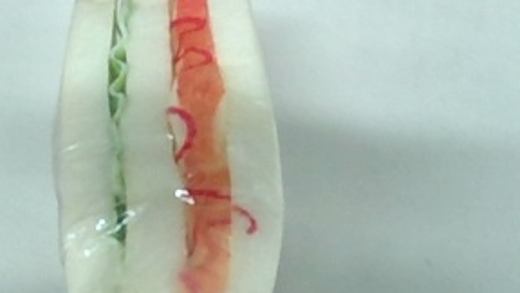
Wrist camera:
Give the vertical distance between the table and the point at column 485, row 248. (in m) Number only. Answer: 0.000
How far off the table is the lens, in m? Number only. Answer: 0.285
